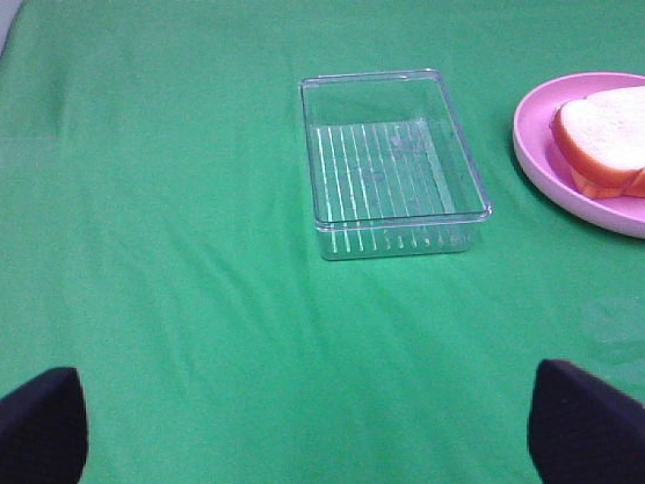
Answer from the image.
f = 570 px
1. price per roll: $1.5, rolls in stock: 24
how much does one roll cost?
$1.5
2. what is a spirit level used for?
it's used to check whether a surface is perfectly horizontal or vertical.
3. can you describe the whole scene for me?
a green cloth-like surface fills most of the view, with an empty see-through container with a ridged bottom on it. at the right edge there's a pink plate holding what looks like sliced bread or a sandwich. two dark gripper tips poke in at the lower corners.
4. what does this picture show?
it shows an empty clear plastic container on a green surface, with some bread on a pink plate off to the right.
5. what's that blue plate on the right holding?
the plate is pink, and it's holding bread
6. Edge to edge, how wide is the tray at (390, 161) (cm)?
Approx. 14.1 centimetres.
7. How far is the tray at (390, 161) to the sandwich at (630, 138) (cm)?
Approx. 20.3 centimetres.
